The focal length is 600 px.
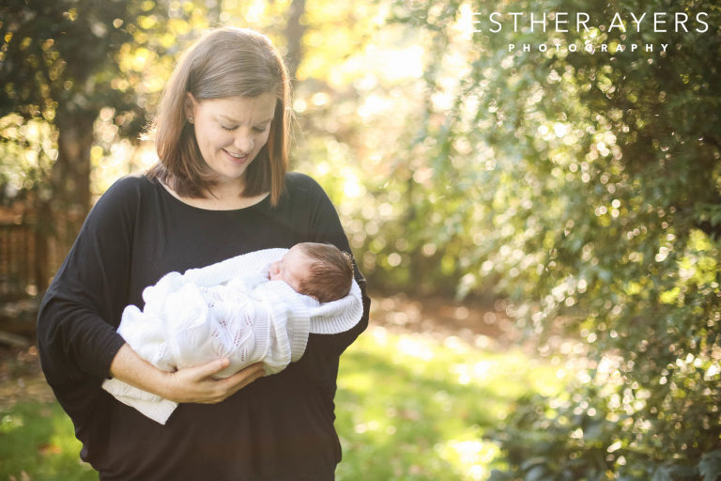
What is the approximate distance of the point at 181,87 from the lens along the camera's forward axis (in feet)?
5.54

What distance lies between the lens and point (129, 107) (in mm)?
4934

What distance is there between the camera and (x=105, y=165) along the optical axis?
18.9 feet

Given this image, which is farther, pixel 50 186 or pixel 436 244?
pixel 50 186

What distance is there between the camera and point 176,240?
162 centimetres

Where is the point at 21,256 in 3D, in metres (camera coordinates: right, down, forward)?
(-3.41, 0.16, 5.99)

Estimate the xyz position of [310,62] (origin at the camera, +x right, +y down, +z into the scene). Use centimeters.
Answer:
(-64, -225, 755)

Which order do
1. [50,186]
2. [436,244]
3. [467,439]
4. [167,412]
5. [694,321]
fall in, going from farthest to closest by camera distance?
[50,186], [467,439], [436,244], [694,321], [167,412]

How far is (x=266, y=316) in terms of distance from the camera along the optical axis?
4.99 ft

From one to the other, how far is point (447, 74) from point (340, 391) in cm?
276

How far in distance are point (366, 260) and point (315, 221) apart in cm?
809

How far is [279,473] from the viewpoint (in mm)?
1570

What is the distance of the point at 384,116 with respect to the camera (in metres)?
9.51

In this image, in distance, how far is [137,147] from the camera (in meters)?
5.30

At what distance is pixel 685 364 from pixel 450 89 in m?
1.96

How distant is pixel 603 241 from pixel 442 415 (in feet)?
8.05

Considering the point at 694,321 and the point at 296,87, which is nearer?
the point at 694,321

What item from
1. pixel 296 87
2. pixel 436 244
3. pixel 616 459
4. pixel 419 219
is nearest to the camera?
pixel 616 459

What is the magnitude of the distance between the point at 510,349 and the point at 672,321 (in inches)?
195

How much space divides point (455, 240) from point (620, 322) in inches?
230

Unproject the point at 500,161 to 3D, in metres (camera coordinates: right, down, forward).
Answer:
(0.70, -0.40, 2.98)

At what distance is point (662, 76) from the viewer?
2.47m

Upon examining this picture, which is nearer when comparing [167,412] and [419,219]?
[167,412]
